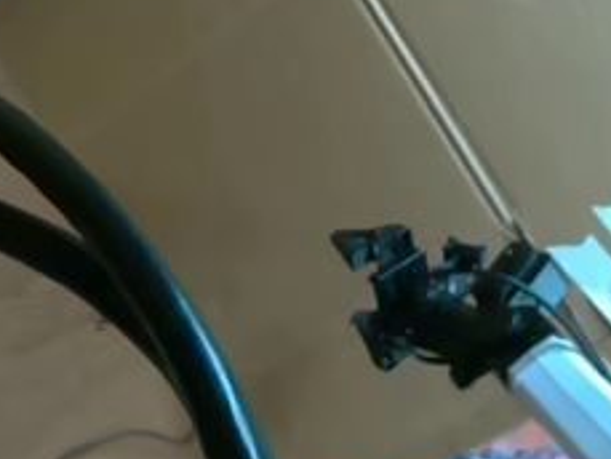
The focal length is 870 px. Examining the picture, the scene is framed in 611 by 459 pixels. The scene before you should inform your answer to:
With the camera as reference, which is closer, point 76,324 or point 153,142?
point 76,324

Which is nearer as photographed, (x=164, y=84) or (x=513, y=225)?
(x=513, y=225)

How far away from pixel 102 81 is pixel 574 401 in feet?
2.418

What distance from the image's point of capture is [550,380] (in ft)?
2.105

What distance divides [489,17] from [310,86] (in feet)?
0.731

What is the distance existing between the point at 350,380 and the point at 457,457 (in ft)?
0.535

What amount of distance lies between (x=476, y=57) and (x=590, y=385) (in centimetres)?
49.4

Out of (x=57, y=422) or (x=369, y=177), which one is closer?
(x=57, y=422)

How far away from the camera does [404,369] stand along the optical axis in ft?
3.526

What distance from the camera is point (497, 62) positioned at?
100.3cm

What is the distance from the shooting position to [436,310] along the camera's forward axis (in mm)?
788

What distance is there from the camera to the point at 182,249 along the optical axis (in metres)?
1.114

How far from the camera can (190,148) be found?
109.3 cm

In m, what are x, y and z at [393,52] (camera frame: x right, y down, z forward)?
(0.103, -0.208, 1.025)

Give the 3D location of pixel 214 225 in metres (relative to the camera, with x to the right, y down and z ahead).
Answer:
(-0.115, -0.005, 1.099)

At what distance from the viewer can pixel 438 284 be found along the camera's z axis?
0.818 m

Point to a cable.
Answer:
(113, 268)

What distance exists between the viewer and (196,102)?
1.083 m
